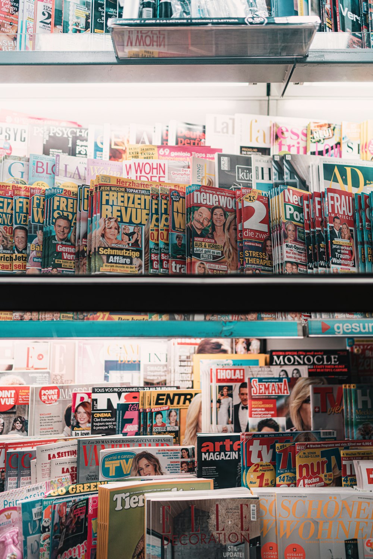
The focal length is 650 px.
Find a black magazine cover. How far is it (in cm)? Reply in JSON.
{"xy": [219, 459], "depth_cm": 154.9}
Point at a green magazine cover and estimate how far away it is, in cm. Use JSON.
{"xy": [61, 231], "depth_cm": 165.4}
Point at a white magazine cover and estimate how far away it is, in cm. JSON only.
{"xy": [54, 408], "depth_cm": 182.1}
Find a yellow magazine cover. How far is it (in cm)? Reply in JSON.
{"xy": [122, 225], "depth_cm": 160.8}
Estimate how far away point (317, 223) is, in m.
1.674
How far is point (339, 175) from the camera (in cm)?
173.1
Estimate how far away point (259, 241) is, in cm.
168.5
